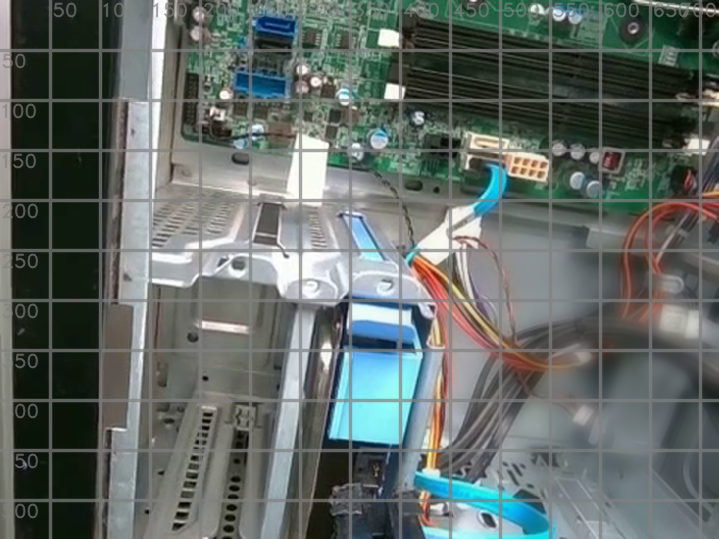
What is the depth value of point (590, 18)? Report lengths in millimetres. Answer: 271
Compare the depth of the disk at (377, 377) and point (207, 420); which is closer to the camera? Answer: disk at (377, 377)
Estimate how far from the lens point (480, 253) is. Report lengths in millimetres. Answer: 312
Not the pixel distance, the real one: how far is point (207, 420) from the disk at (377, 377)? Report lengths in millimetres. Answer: 166
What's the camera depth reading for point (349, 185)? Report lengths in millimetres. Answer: 289
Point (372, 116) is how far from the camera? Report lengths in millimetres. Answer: 272
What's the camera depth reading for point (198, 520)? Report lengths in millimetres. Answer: 219
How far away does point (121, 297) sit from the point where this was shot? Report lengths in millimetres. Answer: 130
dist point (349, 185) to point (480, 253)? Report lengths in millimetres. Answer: 79
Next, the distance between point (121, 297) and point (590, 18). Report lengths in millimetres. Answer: 241
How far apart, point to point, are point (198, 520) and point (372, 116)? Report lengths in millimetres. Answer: 187
